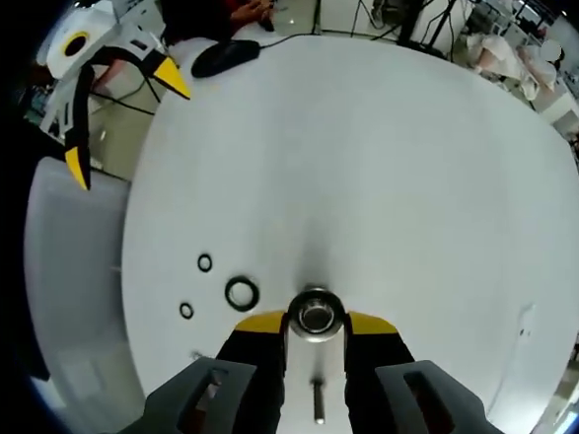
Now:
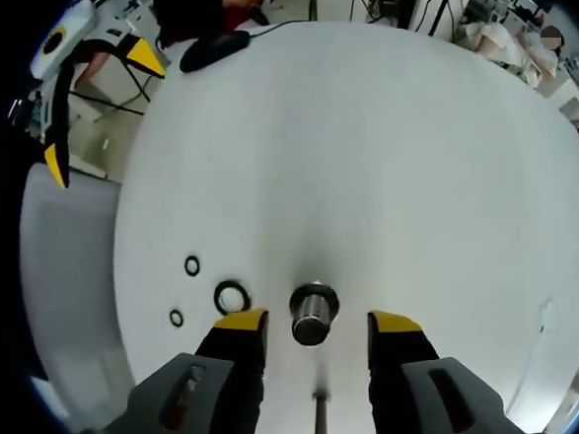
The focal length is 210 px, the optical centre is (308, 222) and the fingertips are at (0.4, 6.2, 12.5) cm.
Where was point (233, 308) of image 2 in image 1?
[242, 302]
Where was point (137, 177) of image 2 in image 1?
[148, 176]
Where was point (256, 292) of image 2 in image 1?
[264, 287]
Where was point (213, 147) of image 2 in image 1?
[225, 155]
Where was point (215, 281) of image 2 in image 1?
[226, 277]
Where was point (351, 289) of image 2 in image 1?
[345, 288]
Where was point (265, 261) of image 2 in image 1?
[272, 260]
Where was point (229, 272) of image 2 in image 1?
[239, 269]
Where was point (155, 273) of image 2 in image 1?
[166, 269]
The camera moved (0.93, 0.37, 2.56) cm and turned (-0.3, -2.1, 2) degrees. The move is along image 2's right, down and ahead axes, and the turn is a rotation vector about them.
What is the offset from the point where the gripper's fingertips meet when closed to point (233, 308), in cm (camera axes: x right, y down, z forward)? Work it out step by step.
In image 1: (242, 302)
Lens distortion: too large to triangulate
Depth by eye ≈ 15.3 cm
Right of the camera ≈ -6.1 cm
Down from the camera ≈ 7.1 cm
Offset = (right, down, depth) - fingertips = (-6.1, 7.1, 15.3) - (0.4, 6.2, 12.5) = (-6.5, 0.9, 2.8) cm
If I closed now, would that point be between the fingertips? no
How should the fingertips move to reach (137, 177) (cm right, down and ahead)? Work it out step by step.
In image 1: (148, 176)
Lens distortion: too large to triangulate
Depth by eye ≈ 18.5 cm
Right of the camera ≈ -20.4 cm
Down from the camera ≈ -5.4 cm
Offset = (right, down, depth) - fingertips = (-20.4, -5.4, 18.5) - (0.4, 6.2, 12.5) = (-20.8, -11.6, 6.0) cm
If I closed now, would that point be between the fingertips? no
